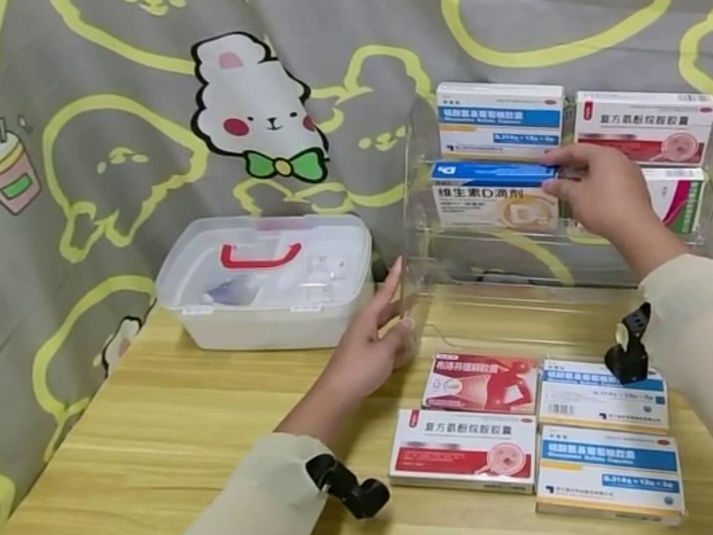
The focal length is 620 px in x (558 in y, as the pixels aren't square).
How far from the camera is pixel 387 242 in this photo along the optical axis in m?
0.778

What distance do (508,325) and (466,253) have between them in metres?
0.135

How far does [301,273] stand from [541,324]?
0.278 metres

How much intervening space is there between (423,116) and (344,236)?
0.588 ft

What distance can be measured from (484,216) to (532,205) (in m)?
0.052

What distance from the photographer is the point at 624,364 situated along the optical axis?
1.412ft

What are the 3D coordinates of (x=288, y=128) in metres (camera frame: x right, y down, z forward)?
(-0.070, -0.166, 0.690)

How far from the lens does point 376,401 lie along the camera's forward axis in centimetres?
67.3

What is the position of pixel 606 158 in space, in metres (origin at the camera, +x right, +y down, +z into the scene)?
(0.206, -0.101, 0.487)

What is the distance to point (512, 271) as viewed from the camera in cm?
77.5

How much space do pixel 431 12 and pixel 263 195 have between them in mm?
327

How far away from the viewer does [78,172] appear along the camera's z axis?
27.59 inches

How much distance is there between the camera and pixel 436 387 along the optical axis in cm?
64.3

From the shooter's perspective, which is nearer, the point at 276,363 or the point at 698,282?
the point at 698,282

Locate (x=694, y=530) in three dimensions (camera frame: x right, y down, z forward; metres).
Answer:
(0.285, 0.251, 0.495)

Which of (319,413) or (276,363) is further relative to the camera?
(276,363)

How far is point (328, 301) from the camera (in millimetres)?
677

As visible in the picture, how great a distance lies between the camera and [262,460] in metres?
0.509

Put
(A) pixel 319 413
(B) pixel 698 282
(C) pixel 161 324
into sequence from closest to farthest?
(B) pixel 698 282
(A) pixel 319 413
(C) pixel 161 324

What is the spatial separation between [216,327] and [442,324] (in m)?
0.241

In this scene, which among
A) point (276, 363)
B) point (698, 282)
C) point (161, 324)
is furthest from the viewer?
point (161, 324)

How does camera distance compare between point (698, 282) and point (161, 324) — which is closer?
point (698, 282)

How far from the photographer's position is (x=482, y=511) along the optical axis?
0.549m
